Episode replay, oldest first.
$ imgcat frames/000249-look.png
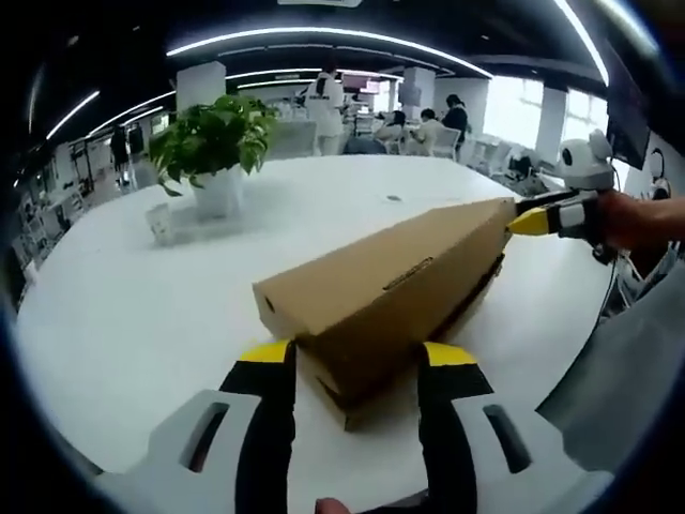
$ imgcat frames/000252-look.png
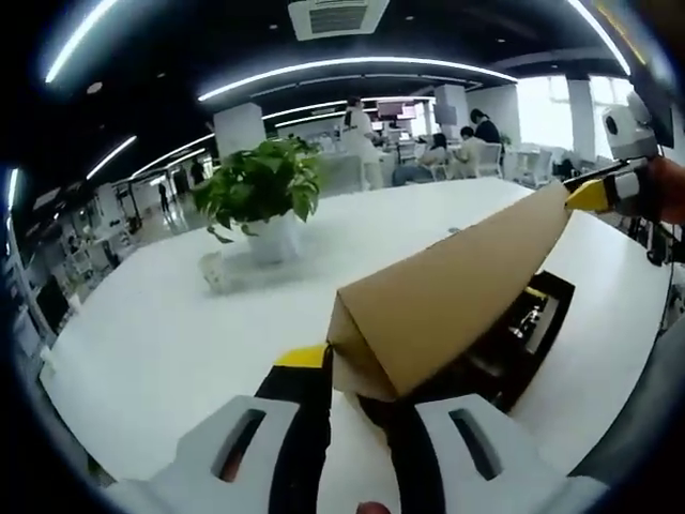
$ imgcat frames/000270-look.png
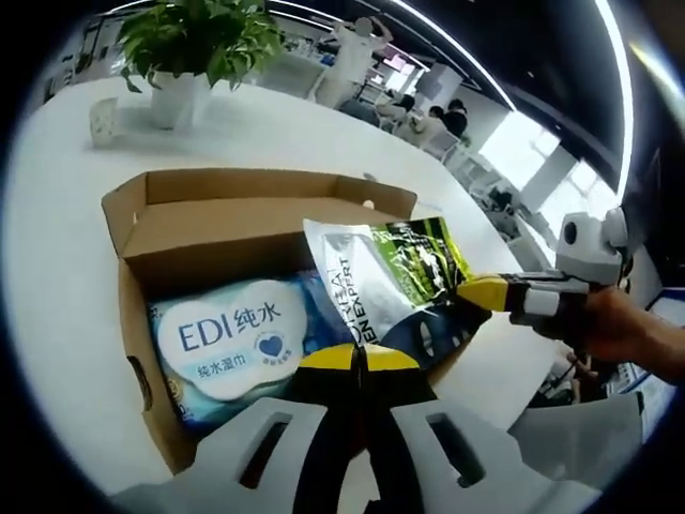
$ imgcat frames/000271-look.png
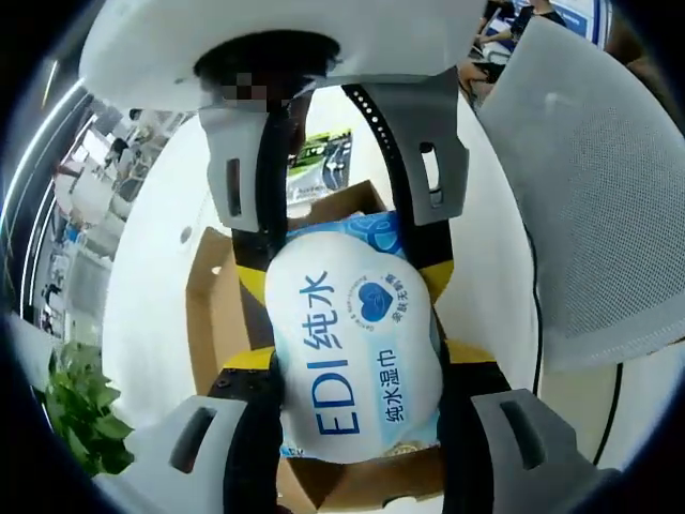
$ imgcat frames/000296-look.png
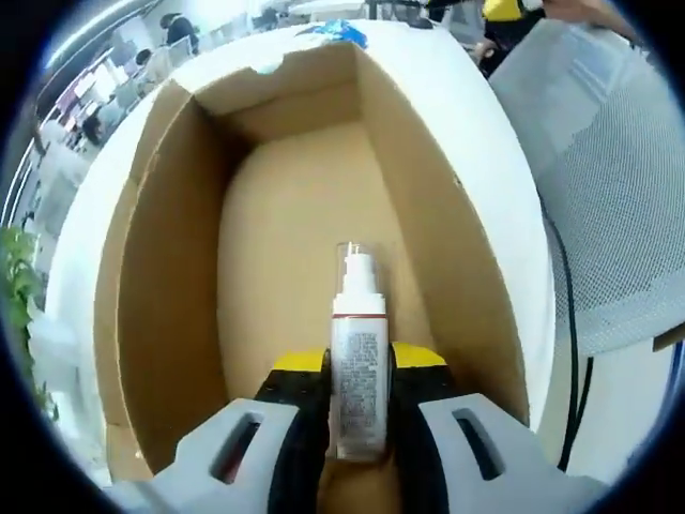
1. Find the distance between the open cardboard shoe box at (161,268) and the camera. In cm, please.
9.8 centimeters
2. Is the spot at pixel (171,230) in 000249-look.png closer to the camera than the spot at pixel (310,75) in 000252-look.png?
yep
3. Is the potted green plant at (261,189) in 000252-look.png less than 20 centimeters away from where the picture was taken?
nope
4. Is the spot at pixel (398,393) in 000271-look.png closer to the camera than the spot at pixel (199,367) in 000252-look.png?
yep
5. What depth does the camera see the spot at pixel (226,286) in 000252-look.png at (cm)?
49.0 centimeters
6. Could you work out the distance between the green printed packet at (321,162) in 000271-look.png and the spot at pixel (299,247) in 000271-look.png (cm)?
28.8 centimeters
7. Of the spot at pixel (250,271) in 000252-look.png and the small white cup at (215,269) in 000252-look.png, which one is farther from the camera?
the spot at pixel (250,271) in 000252-look.png
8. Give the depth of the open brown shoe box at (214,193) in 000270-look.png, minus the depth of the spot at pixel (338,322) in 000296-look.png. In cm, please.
13.1 centimeters
